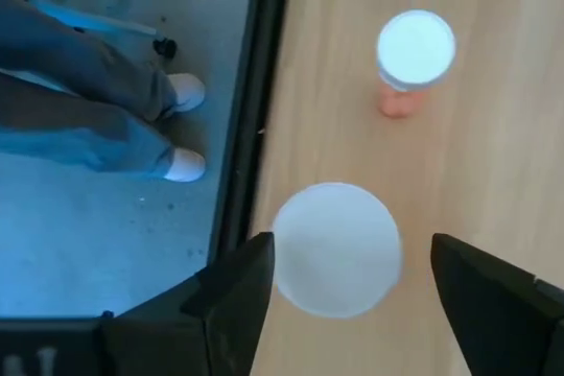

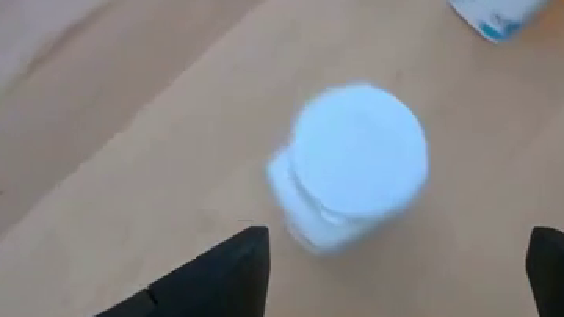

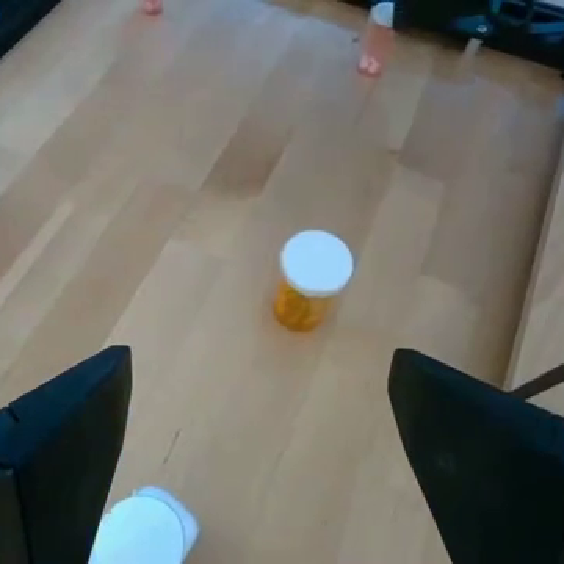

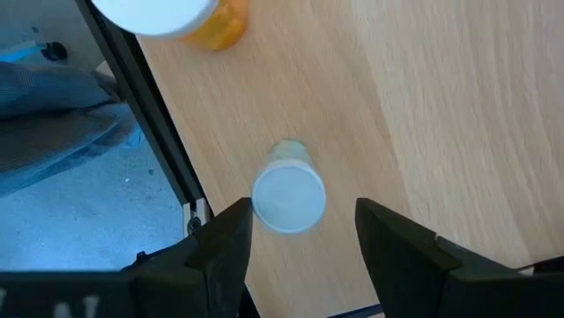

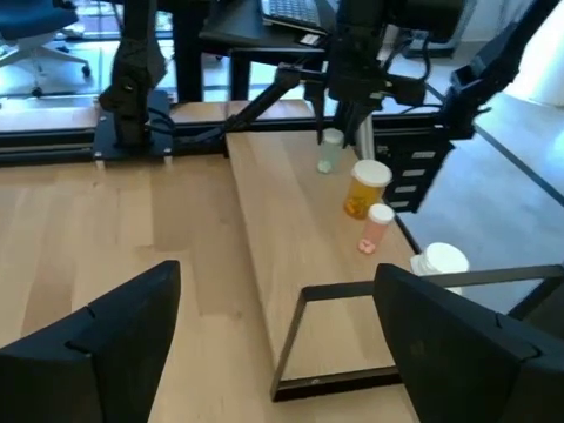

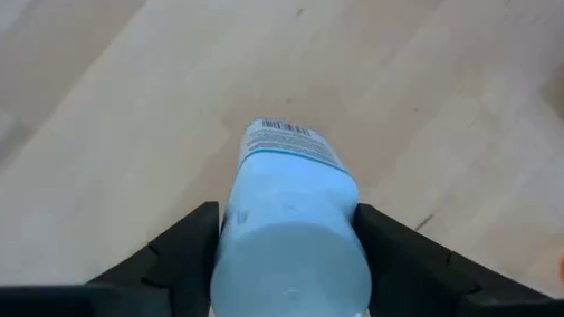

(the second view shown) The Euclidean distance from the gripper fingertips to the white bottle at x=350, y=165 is 4.0 centimetres.
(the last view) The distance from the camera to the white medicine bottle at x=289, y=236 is 8.4 centimetres.
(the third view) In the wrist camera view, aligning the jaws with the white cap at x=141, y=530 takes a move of 4.3 centimetres to the left and 12.3 centimetres down.
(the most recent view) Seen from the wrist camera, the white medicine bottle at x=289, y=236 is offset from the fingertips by 0.2 centimetres to the left.
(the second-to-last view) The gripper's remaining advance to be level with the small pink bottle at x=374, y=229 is 30.1 centimetres.
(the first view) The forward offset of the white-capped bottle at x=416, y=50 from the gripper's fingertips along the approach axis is 2.7 centimetres.
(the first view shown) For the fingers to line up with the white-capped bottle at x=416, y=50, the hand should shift 2.0 centimetres to the right.
